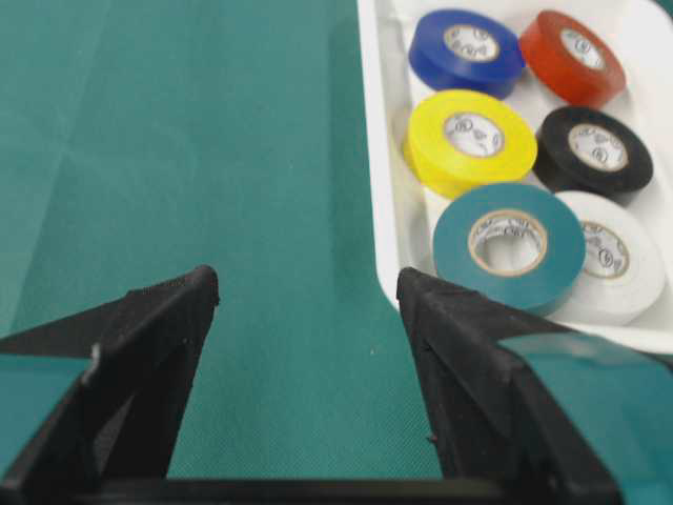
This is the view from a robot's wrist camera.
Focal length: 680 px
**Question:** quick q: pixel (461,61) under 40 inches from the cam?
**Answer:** yep

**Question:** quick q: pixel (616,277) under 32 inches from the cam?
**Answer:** yep

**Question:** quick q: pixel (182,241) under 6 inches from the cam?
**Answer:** nope

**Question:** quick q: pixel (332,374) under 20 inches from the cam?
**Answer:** yep

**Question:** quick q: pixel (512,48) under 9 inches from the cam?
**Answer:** nope

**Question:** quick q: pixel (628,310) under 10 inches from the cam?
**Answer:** nope

